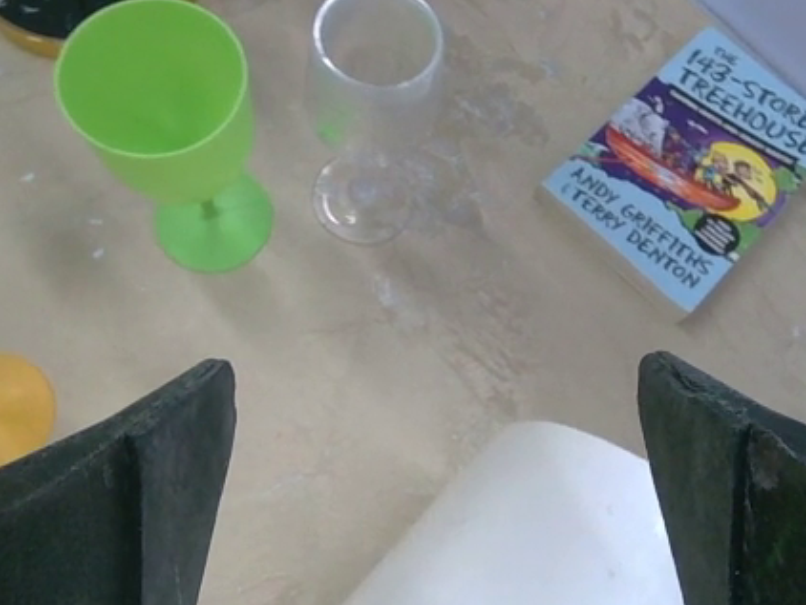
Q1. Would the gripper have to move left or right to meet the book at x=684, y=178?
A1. Right.

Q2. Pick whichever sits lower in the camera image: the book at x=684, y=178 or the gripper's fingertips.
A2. In the camera image, the gripper's fingertips appear lower than the book at x=684, y=178.

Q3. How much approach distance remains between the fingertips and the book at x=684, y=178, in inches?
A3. The book at x=684, y=178: 11.9 in.

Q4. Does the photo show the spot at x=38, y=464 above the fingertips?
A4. No.

